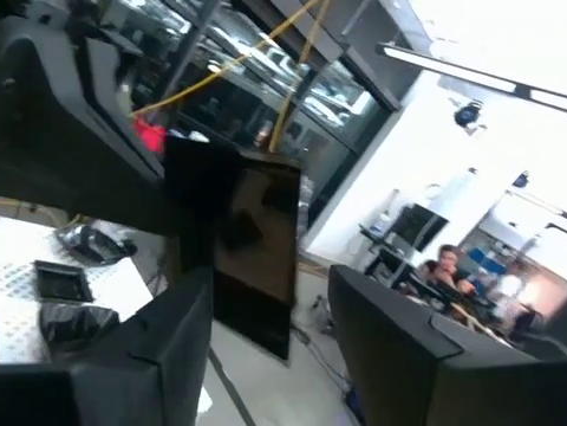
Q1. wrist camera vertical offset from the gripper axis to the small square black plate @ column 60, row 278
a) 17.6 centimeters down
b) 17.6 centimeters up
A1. a

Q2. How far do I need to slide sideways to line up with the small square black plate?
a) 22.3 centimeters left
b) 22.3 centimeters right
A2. a

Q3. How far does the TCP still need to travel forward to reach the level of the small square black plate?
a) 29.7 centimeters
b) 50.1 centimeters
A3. a

